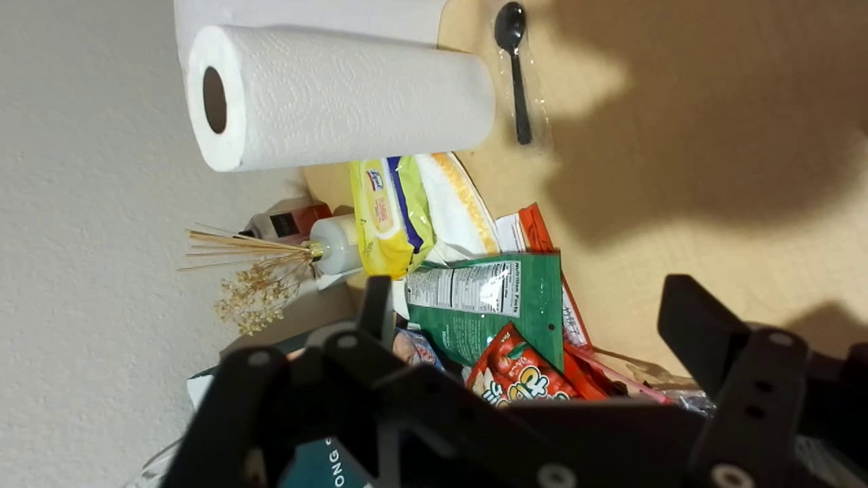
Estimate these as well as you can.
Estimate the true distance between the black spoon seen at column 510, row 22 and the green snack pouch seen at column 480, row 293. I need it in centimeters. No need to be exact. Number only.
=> 27
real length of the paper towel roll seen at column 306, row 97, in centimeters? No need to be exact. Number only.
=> 28
